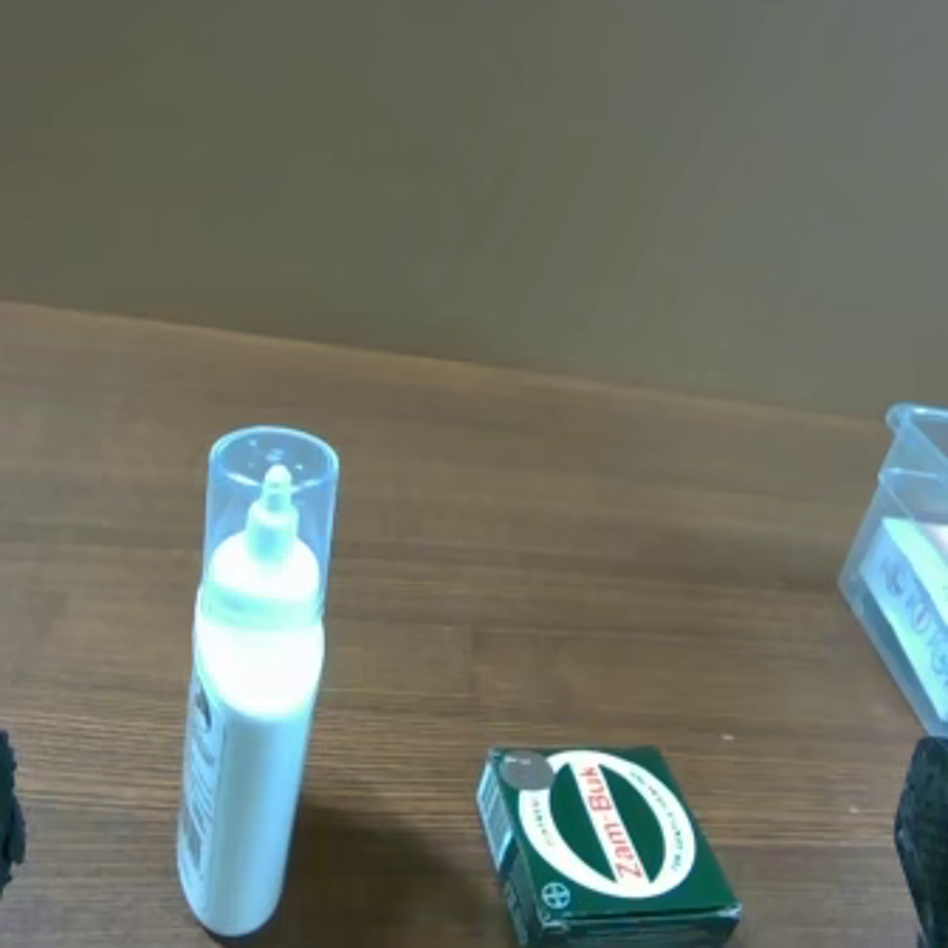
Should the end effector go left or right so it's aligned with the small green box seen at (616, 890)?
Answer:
From what I can see, right.
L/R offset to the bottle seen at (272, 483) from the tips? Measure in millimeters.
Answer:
From here, 40 mm to the left.
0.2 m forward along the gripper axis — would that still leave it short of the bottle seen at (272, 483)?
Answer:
no
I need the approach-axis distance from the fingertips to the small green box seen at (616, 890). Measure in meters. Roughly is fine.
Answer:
I'd say 0.11 m.
